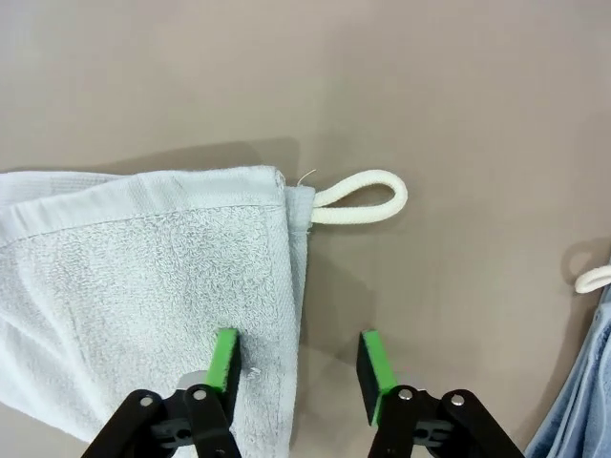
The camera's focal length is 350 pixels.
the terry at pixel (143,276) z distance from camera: 14.1cm
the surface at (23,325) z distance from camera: 15.2cm
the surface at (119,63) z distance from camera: 11.5cm
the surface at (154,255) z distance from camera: 13.8cm
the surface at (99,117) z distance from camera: 12.2cm
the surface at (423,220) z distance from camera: 13.0cm
